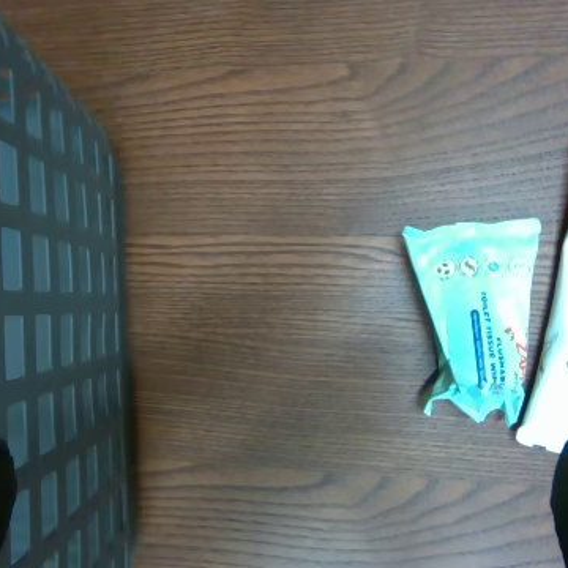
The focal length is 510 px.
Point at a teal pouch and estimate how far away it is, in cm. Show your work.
Pixel: (470, 257)
Edges: (471, 222), (482, 421)
Size in pixels = √((482 − 471)² + (421 − 222)²) = 199 px
Actual size ≈ 12.3 cm
Depth = focal length × actual size / size in pixels = 510 × 12.3 / 199 = 31.5 cm
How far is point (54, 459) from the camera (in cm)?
24.5
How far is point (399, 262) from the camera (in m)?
0.350
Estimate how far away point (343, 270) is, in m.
0.356
